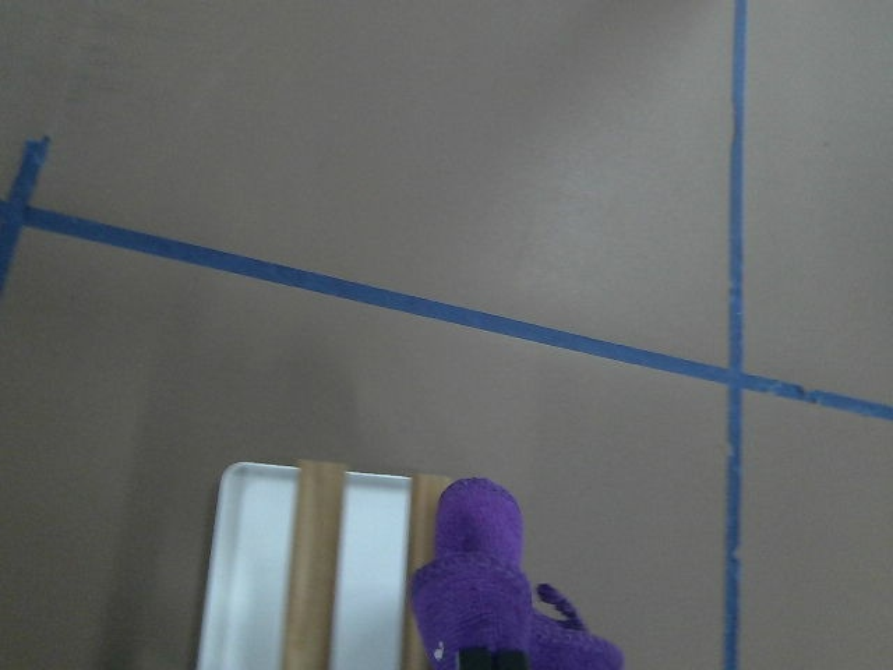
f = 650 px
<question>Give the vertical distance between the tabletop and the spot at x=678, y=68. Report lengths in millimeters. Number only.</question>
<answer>0</answer>
